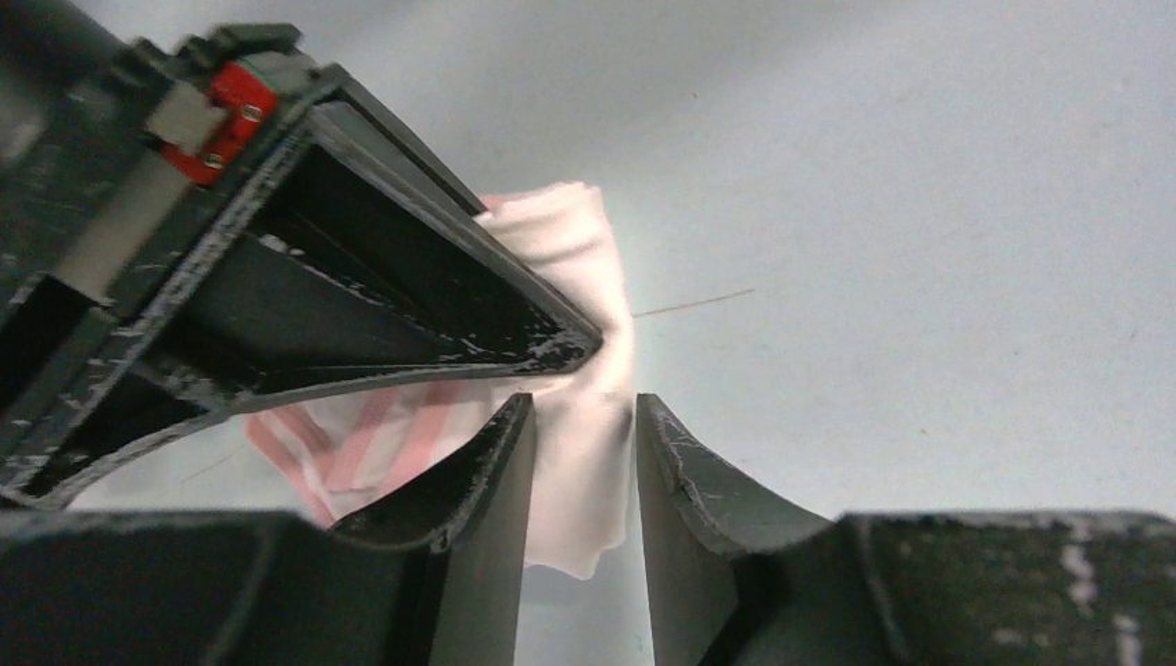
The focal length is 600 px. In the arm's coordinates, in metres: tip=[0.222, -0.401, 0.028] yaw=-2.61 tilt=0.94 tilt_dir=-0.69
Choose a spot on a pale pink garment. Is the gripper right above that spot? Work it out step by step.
Pale pink garment: pixel (569, 242)
Spot straight below the gripper: (592, 408)
Error right in the image ~ -0.007 m
Error up in the image ~ 0.042 m
Image right, in the arm's axes = (cos(yaw), sin(yaw)) = (cos(-2.61), sin(-2.61)) = (-0.862, -0.507)
Image up, in the arm's axes = (-sin(yaw), cos(yaw)) = (0.507, -0.862)
Move = error right * image right + error up * image up = -0.007 * (-0.862, -0.507) + 0.042 * (0.507, -0.862) = (0.027, -0.033) m
New position = tip + move = (0.222, -0.401) + (0.027, -0.033) = (0.249, -0.434) m
Length of the move = sqrt(0.027**2 + (-0.033)**2) = 0.043 m
Lined up (within 0.02 m)? 0.043 >= 0.02, so no
